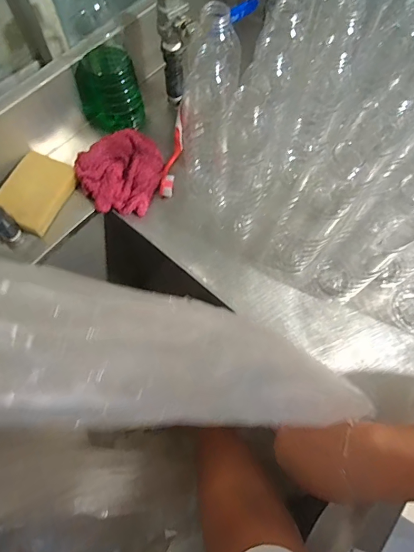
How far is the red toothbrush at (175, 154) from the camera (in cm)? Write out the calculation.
Edges: (183, 104), (161, 197)
Actual size across the view ≈ 13.6 cm
Size in pixels = √((183 - 161)² + (197 - 104)²) = 96 px
Focal length ≈ 390 px
Distance = focal length · actual size / size in pixels = 390 · 13.6 / 96 = 55.2 cm
